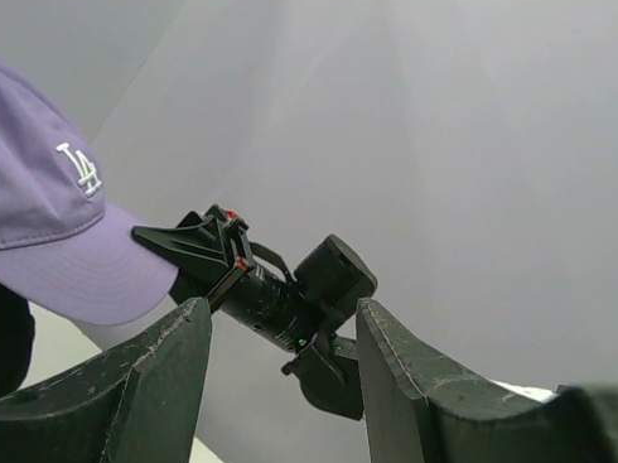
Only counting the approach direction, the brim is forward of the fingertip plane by 11.4 cm.
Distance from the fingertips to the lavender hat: 23.7 cm.
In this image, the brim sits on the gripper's left.
